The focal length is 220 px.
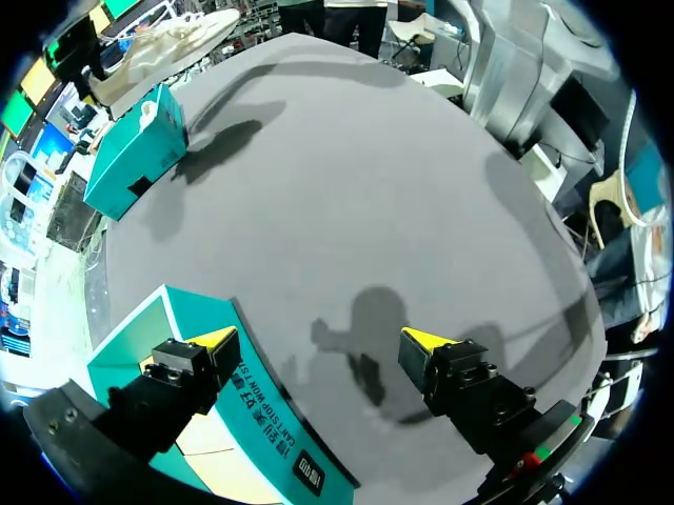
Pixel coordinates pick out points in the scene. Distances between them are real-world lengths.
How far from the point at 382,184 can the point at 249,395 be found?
34.8 centimetres

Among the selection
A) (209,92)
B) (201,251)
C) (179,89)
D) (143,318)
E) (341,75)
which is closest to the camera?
(143,318)

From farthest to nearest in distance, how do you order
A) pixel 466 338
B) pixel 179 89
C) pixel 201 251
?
1. pixel 179 89
2. pixel 201 251
3. pixel 466 338

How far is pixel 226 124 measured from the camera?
0.444m

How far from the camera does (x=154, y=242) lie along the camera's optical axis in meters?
0.366

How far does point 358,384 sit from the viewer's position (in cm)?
25.6

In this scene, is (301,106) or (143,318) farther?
(301,106)

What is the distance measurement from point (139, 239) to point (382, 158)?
21.64 inches

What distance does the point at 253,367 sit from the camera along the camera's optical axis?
0.808 feet

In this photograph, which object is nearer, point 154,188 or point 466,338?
point 466,338

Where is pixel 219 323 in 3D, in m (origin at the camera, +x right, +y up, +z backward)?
(-0.136, -0.089, -0.242)

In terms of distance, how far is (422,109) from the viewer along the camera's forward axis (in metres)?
0.387

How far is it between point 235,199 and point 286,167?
10.8 centimetres

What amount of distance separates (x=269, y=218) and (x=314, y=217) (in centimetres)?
7.4

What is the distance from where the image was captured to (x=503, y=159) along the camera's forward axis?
33.1 centimetres

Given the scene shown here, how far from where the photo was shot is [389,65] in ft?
1.508

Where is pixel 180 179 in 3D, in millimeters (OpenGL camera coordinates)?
(-341, 166, -408)

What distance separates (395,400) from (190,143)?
692 mm

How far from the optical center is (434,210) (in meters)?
0.316

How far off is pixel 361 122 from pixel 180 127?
504 mm

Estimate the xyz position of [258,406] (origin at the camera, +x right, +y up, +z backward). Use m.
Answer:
(-0.079, -0.173, -0.195)

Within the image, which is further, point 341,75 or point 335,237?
point 341,75

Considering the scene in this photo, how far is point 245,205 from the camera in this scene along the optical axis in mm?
358
